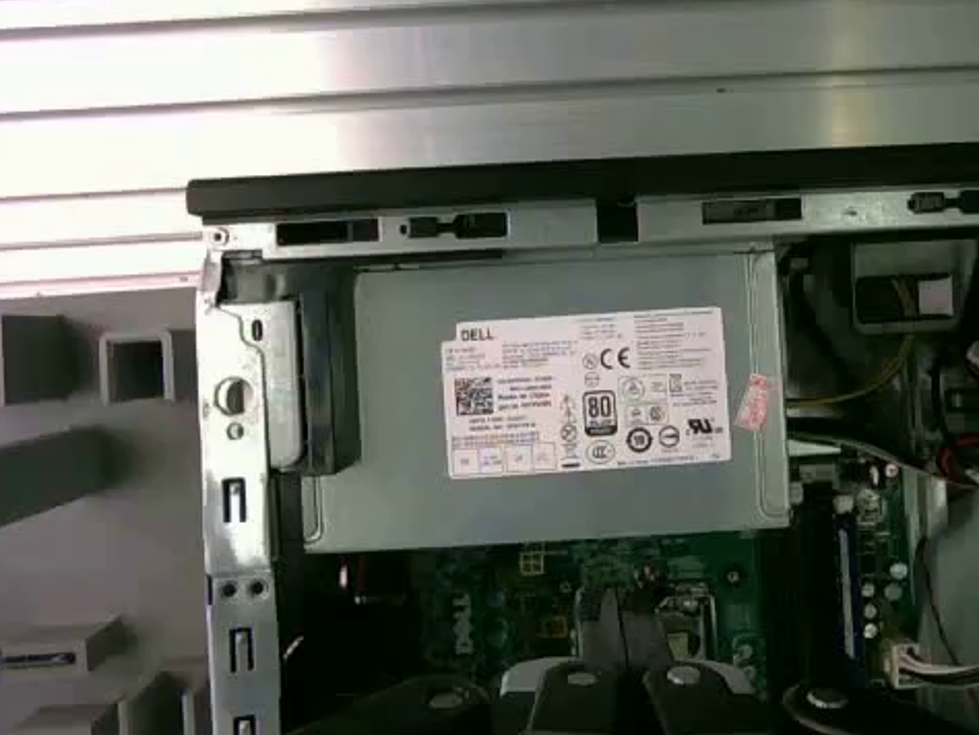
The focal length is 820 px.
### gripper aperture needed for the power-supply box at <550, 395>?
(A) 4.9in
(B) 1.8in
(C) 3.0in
C

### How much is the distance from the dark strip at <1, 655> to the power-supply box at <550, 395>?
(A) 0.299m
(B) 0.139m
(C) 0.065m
A

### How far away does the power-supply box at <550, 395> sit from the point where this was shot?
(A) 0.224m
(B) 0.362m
A

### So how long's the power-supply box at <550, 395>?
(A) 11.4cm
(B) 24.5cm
A

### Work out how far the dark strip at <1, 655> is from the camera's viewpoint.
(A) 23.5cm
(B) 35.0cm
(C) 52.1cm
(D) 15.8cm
B

